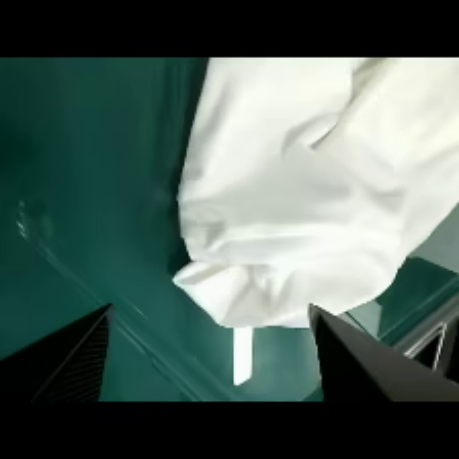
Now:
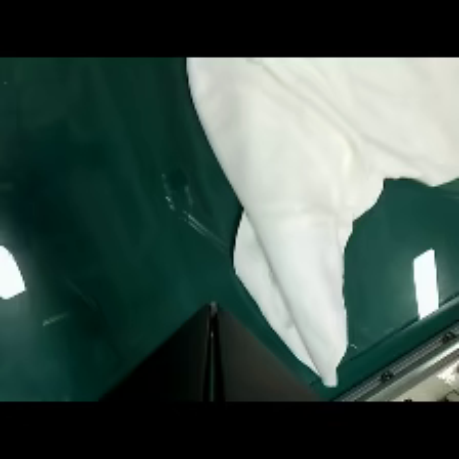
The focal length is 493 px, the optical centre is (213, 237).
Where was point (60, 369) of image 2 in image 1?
out of view
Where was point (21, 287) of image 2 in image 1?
out of view
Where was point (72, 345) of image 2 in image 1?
out of view
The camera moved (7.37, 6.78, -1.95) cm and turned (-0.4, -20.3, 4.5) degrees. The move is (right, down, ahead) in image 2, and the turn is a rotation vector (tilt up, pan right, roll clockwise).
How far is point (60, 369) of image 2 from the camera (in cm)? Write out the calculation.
Match in image 1: out of view, so can't triangulate
Estimated depth ≈ 31.0 cm
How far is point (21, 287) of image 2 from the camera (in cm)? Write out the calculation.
Match in image 1: out of view, so can't triangulate
Estimated depth ≈ 28.3 cm
